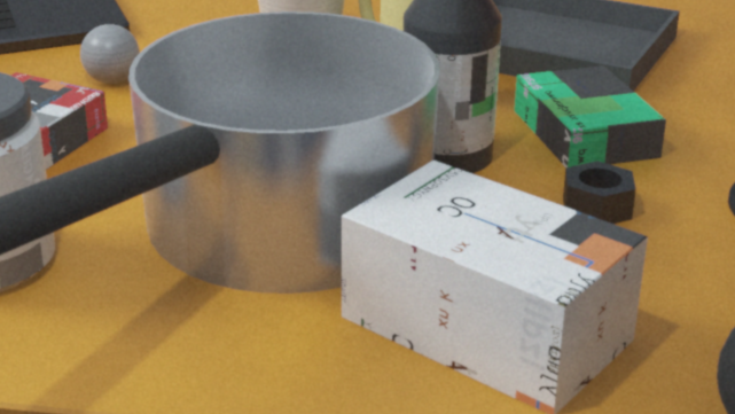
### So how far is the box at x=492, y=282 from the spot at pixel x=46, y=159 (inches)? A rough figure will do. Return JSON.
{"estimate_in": 13}

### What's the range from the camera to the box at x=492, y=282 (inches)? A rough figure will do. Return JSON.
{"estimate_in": 22}

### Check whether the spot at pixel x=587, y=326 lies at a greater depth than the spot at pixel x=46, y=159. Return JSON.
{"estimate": false}

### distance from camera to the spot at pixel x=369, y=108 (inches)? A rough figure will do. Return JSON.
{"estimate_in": 30}

